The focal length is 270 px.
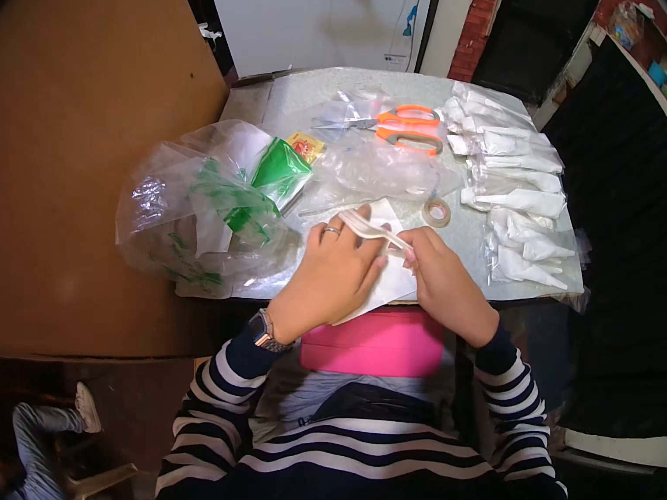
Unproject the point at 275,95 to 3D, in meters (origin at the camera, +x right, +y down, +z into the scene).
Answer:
(-0.103, -0.277, 0.420)

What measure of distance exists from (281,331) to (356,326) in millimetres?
192

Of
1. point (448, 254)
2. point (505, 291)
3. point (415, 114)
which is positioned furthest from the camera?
point (415, 114)

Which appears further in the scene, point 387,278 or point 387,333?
point 387,333

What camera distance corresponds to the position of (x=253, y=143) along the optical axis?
0.319m

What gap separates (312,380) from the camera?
16.41 inches

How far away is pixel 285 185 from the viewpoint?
13.15 inches

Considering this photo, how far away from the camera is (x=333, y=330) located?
1.368ft

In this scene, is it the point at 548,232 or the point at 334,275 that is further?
the point at 548,232

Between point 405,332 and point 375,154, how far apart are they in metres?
0.277

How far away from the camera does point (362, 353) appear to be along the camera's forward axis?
408 mm

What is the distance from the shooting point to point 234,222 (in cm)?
27.9

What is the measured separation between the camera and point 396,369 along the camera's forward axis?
41.1cm

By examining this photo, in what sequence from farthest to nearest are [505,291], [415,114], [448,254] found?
1. [415,114]
2. [505,291]
3. [448,254]

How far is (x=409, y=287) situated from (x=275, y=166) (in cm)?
23.1

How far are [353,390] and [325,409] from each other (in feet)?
0.202

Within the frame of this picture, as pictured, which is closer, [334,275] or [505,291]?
[334,275]

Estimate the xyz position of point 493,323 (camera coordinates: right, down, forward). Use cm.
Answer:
(16.5, 7.5, 23.5)

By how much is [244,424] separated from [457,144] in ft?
1.903

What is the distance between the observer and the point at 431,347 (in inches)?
16.32

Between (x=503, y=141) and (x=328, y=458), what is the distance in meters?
0.443

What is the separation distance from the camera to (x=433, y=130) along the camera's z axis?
1.248 feet

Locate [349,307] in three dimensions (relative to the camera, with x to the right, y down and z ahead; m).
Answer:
(0.016, 0.058, 0.267)
